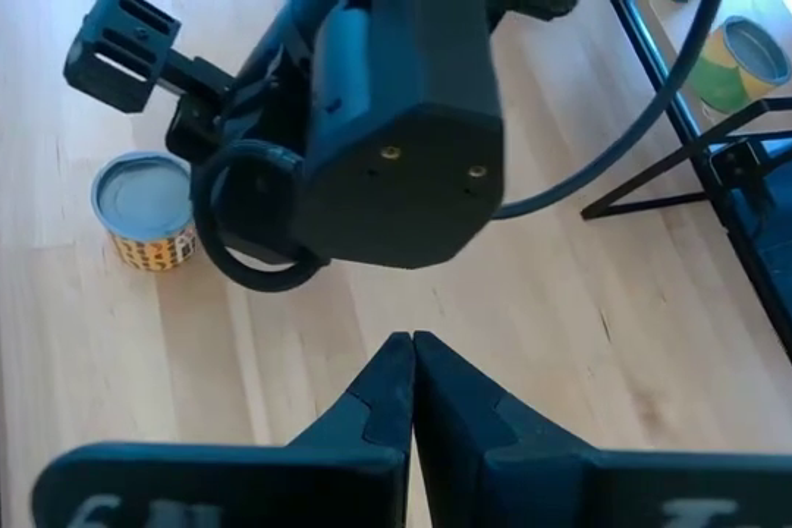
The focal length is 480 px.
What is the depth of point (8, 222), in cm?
32.5
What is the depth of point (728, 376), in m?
0.475
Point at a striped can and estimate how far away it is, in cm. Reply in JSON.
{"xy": [143, 206], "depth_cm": 30.6}
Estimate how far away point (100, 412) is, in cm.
30.3
